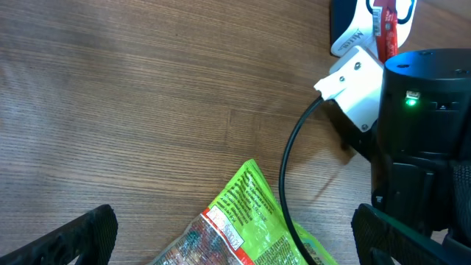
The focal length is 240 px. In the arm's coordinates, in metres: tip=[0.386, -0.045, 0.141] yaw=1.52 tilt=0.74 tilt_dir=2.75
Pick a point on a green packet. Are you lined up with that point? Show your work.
Green packet: at (238, 234)
Spot straight below the gripper: (189, 201)
Gap right in the picture ≈ 0.044 m
Gap up in the picture ≈ -0.029 m
Picture right, in the arm's axes = (cos(yaw), sin(yaw)) = (cos(1.52), sin(1.52)) = (0.051, 0.999)
Picture up, in the arm's axes = (-sin(yaw), cos(yaw)) = (-0.999, 0.051)
Move = gap right × picture right + gap up × picture up = 0.044 × (0.051, 0.999) + (-0.029) × (-0.999, 0.051) = (0.031, 0.042) m
New position = tip + move = (0.386, -0.045) + (0.031, 0.042) = (0.417, -0.003) m
Distance to move = √(0.031² + 0.042²) = 0.052 m
Lined up (within 0.02 m)? 0.052 ≥ 0.02, so no
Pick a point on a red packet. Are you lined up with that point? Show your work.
Red packet: at (385, 13)
Spot straight below the gripper: (189, 201)
Gap right in the picture ≈ 0.214 m
Gap up in the picture ≈ 0.222 m
Picture right, in the arm's axes = (cos(yaw), sin(yaw)) = (cos(1.52), sin(1.52)) = (0.051, 0.999)
Picture up, in the arm's axes = (-sin(yaw), cos(yaw)) = (-0.999, 0.051)
Move = gap right × picture right + gap up × picture up = 0.214 × (0.051, 0.999) + 0.222 × (-0.999, 0.051) = (-0.211, 0.225) m
New position = tip + move = (0.386, -0.045) + (-0.211, 0.225) = (0.175, 0.180) m
Distance to move = √((-0.211)² + 0.225²) = 0.308 m
Lined up (within 0.02 m)? 0.308 ≥ 0.02, so no
